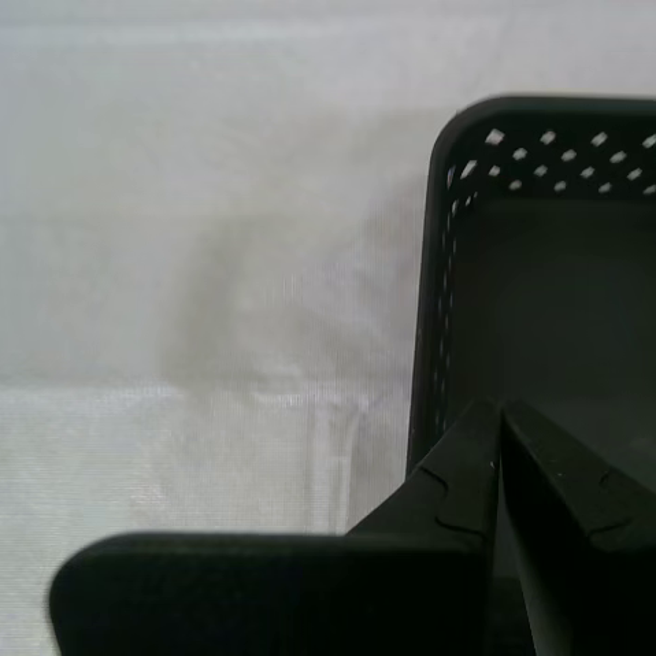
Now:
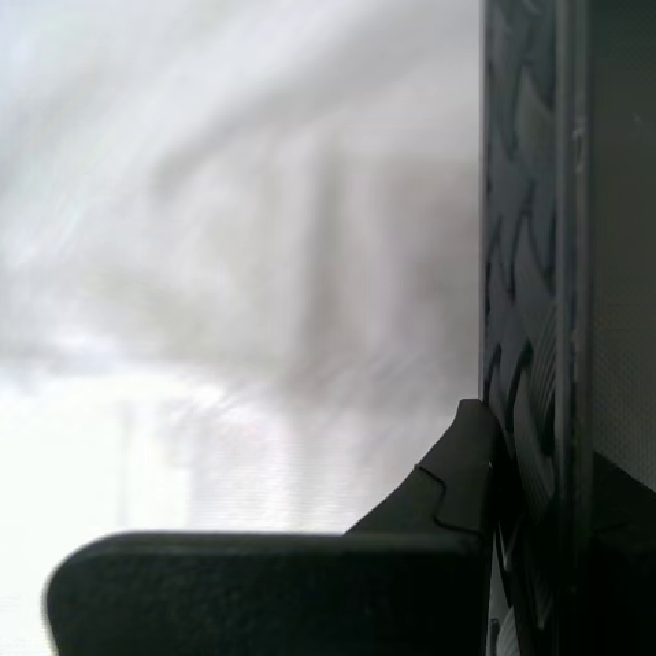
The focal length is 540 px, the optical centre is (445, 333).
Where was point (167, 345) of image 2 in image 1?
[344, 360]
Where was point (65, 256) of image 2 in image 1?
[272, 301]
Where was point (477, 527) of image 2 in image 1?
on the gripper
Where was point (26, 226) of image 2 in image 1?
[248, 281]
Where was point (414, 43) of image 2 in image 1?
hidden
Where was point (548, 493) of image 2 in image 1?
on the gripper
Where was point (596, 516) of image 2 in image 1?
on the gripper
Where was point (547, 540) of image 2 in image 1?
on the gripper
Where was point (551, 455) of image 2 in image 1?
on the gripper
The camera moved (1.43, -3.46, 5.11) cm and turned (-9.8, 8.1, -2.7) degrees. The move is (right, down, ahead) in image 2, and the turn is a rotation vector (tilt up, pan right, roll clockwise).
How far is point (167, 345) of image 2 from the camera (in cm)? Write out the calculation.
Same point in image 1: (344, 360)
Lens distortion: small
Without the rotation = (344, 360) rotated by (9.8, -8.1, 2.7) degrees = (262, 260)
Shift in x = 262 - 167 = 95 px
Pixels from centre = 262 - 445 = -183 px
Depth = (focal length · move right - pixels from centre · move ahead) / shift = (540 · 1.43 - (-183) · 5.11) / 95 = (772.2 - (-935.13)) / 95 = 1707.33 / 95 = 18.0 cm
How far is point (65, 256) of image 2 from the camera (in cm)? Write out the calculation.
Same point in image 1: (272, 301)
Lens distortion: small
Without the rotation = (272, 301) rotated by (9.8, -8.1, 2.7) degrees = (181, 191)
Shift in x = 181 - 65 = 116 px
Pixels from centre = 181 - 445 = -264 px
Depth = (focal length · move right - pixels from centre · move ahead) / shift = (540 · 1.43 - (-264) · 5.11) / 116 = (772.2 - (-1349.04)) / 116 = 2121.24 / 116 = 18.3 cm
